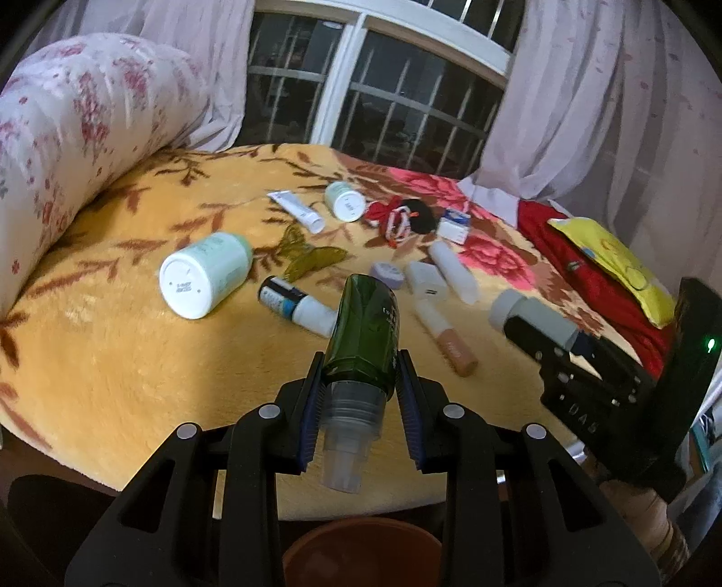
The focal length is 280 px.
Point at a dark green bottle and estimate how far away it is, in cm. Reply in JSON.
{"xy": [359, 367], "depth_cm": 10.1}
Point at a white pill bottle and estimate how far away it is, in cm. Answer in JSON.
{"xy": [204, 272], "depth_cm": 14.5}
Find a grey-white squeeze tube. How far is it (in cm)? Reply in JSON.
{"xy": [457, 276], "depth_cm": 32.4}
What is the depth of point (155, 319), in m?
0.144
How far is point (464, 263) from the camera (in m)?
0.407
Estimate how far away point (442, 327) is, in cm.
21.0
